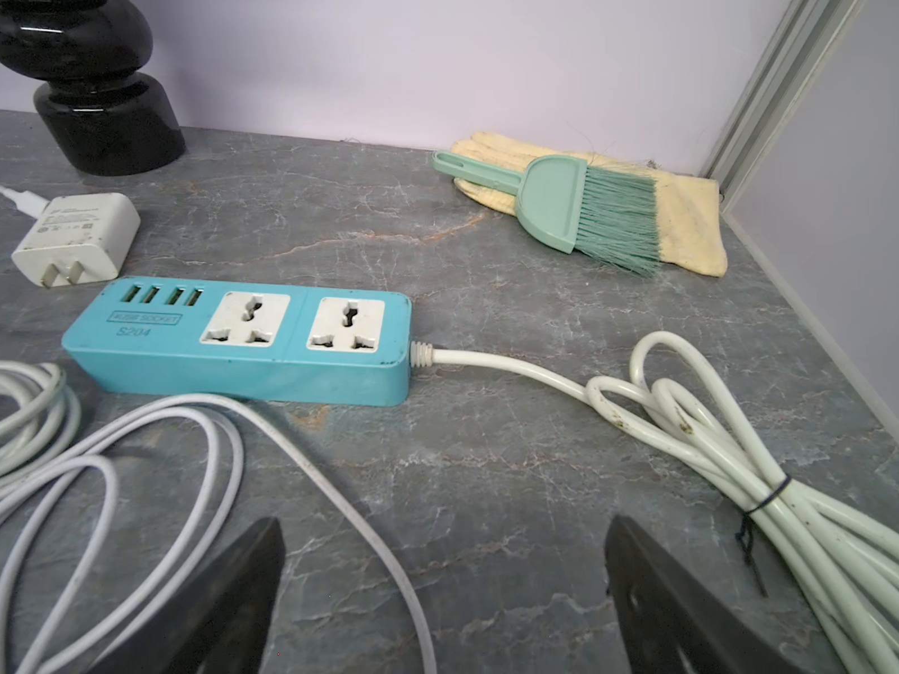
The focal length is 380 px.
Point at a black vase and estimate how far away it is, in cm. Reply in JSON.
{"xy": [80, 45], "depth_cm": 27.1}
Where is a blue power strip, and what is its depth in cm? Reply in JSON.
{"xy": [166, 335], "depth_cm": 17.9}
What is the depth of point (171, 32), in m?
0.377
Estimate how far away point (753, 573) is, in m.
0.154
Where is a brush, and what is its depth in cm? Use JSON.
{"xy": [585, 206], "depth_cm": 30.7}
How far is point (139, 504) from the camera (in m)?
0.159
